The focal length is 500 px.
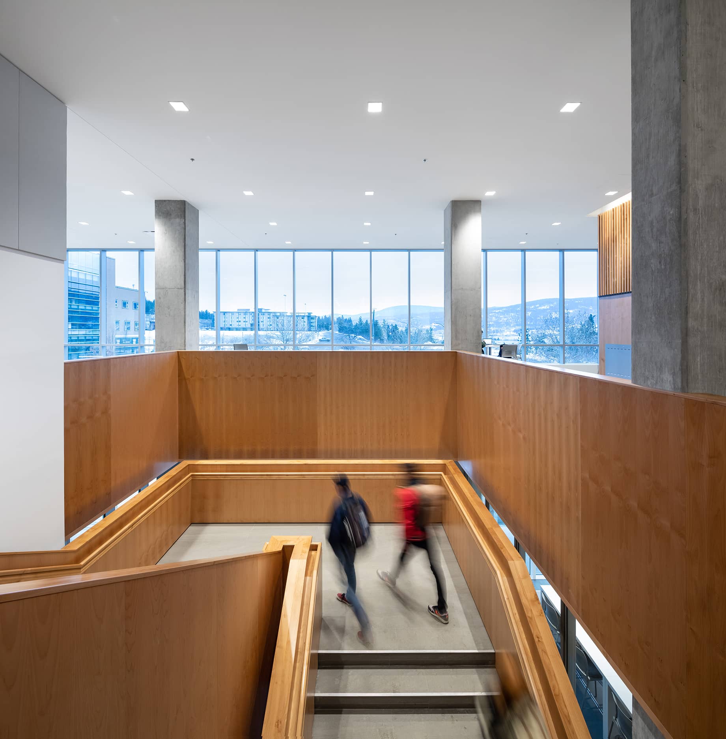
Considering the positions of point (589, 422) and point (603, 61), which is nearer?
point (589, 422)

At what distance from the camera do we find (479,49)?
14.0 feet

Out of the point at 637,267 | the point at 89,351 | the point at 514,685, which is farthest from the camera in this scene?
the point at 89,351

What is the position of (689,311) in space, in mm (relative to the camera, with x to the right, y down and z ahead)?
(1654, -293, 2525)

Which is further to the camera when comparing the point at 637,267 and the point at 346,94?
the point at 346,94

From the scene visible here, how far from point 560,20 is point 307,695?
5441 millimetres

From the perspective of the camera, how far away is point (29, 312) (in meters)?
4.53

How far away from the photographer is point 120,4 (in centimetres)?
365

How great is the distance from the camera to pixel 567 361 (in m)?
14.6

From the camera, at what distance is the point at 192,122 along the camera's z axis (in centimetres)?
568

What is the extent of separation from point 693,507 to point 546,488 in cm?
180

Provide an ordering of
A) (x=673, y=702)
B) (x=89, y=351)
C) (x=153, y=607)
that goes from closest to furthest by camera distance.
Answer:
(x=153, y=607)
(x=673, y=702)
(x=89, y=351)

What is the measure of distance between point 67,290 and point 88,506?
433 inches

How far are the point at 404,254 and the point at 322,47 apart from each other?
10.2 meters

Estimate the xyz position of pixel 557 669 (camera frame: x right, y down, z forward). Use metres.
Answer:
(1.34, 2.07, 3.44)

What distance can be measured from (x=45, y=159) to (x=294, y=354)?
165 inches

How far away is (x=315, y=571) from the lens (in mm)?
4578

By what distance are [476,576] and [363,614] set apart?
1.28m

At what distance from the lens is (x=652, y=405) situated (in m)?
2.50

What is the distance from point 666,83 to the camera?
266cm

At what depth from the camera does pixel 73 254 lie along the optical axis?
14.1 meters

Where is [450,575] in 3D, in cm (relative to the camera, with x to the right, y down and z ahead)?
(108, 255, 616)

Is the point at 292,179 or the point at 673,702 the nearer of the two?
the point at 673,702
